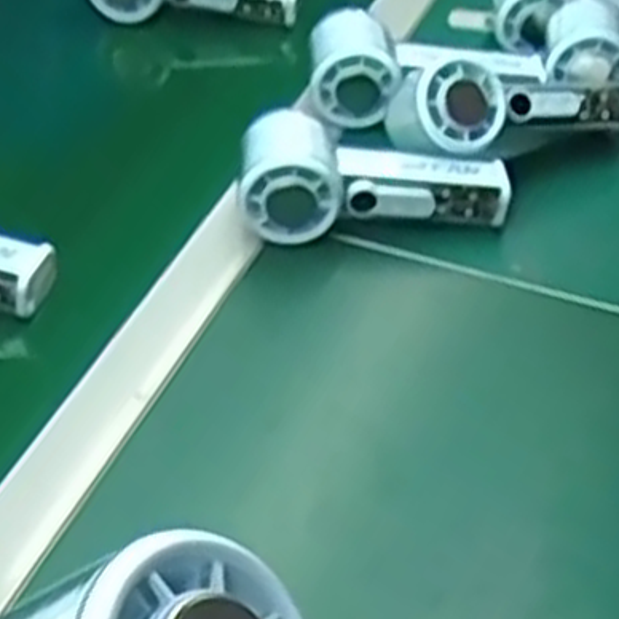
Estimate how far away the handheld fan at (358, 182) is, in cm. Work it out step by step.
Opposite edges: (239, 178), (509, 178)
Real size ≈ 15.4 cm
Apparent size = 509 - 239 = 270 px
Focal length ≈ 1180 px
Distance from the camera = focal length * real size / apparent size = 1180 * 15.4 / 270 = 67.3 cm
